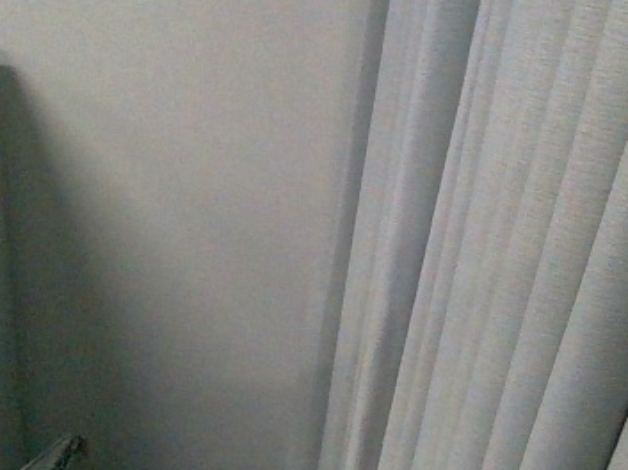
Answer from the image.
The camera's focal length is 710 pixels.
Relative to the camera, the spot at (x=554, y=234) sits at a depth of 0.297 m.
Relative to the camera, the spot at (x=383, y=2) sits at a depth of 0.564 m.
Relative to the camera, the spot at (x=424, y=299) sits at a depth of 0.452 m.
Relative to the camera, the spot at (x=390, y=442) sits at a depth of 0.498 m.
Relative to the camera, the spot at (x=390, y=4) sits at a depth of 0.530 m.
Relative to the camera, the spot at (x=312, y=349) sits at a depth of 0.695 m.
